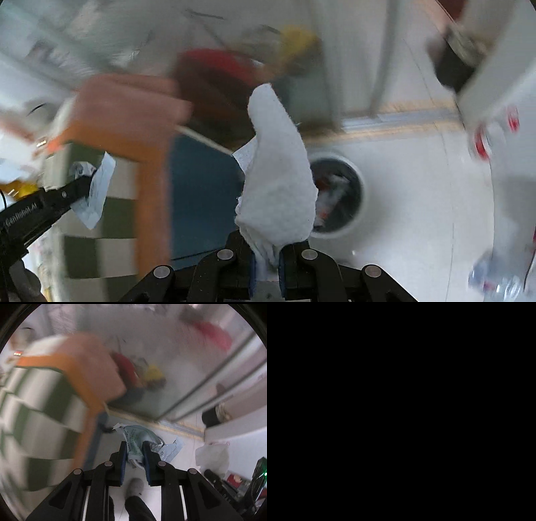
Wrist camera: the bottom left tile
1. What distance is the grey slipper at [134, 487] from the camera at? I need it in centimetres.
Roughly 70.3 centimetres from the viewpoint.
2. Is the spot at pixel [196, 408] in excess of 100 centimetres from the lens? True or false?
false
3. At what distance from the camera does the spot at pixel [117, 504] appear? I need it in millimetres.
Approximately 664 millimetres.
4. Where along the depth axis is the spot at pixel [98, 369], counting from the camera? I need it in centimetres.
That's 23.5 centimetres.
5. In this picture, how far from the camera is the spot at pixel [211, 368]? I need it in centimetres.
Somewhere near 27.0 centimetres.
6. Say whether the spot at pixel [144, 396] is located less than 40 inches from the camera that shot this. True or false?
true
